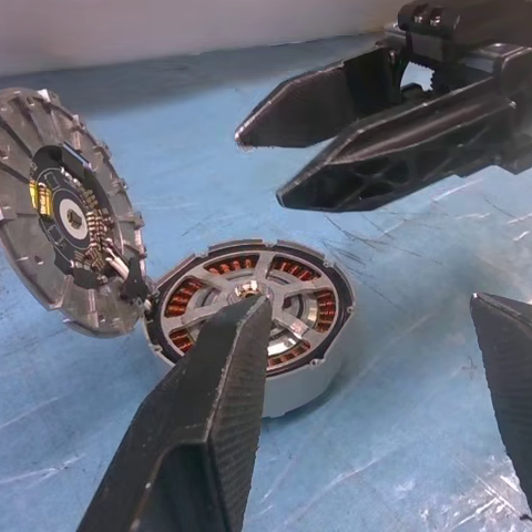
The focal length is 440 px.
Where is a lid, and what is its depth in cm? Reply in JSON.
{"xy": [65, 224], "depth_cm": 14.4}
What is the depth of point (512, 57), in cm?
13.0
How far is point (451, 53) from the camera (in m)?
0.15
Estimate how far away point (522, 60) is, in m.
0.13
